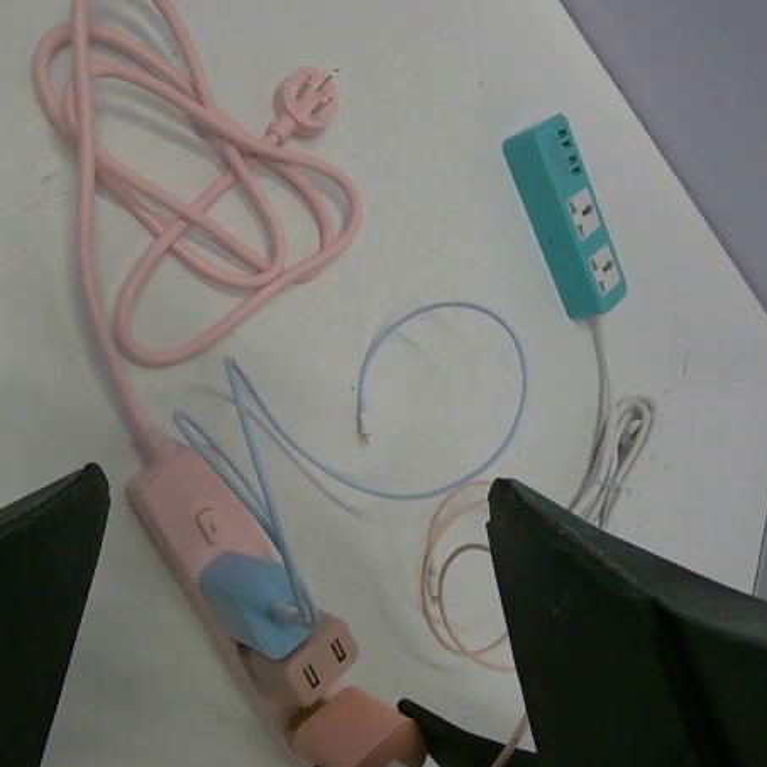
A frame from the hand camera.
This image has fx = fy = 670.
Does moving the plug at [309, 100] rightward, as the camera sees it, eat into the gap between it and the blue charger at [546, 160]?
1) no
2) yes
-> 2
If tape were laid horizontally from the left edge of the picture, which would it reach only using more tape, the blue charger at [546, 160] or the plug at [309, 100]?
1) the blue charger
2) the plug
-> 1
